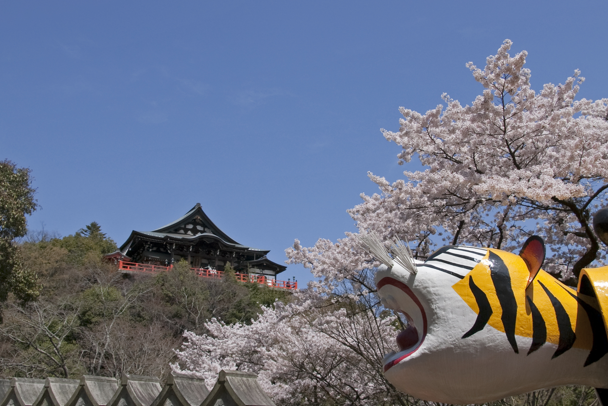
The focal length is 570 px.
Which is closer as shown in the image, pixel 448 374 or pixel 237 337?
pixel 448 374

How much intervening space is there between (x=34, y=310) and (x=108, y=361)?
9.82ft

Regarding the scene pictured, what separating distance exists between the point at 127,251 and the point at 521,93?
34336mm

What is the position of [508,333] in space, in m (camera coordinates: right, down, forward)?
(1.25, 0.80, 3.46)

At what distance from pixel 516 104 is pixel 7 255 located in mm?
11330

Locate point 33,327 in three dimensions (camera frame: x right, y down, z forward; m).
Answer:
(-8.34, 3.86, 18.01)

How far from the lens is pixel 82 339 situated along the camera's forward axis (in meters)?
19.5

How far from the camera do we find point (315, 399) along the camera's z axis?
33.0 ft

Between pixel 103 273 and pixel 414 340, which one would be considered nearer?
pixel 414 340

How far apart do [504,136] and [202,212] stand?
32593 millimetres

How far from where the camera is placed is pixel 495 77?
7.74 meters

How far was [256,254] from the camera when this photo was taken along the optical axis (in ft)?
128

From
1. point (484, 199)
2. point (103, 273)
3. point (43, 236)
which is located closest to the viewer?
point (484, 199)

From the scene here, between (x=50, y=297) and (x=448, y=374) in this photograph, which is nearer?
(x=448, y=374)

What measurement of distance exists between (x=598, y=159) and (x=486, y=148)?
1.59 metres

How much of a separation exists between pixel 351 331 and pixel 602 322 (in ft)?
21.3

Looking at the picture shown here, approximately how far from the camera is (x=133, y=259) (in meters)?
38.6

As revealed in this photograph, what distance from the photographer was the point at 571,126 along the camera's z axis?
7.68 m

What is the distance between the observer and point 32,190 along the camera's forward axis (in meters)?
14.1

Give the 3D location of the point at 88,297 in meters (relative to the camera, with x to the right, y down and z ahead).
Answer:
(-8.30, 3.66, 22.40)

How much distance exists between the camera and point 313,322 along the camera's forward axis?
419 inches

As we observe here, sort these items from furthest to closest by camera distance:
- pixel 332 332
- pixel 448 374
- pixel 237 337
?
1. pixel 237 337
2. pixel 332 332
3. pixel 448 374

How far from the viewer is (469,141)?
827cm
